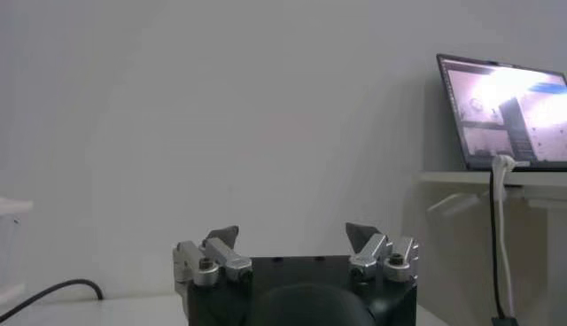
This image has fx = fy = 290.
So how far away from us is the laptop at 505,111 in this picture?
22.9 inches.
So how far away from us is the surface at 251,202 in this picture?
20.7 inches.
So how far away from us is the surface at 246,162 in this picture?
20.6 inches.
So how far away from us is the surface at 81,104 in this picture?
18.1 inches.
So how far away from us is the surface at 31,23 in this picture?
17.3 inches.
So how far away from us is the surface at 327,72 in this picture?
22.0 inches.
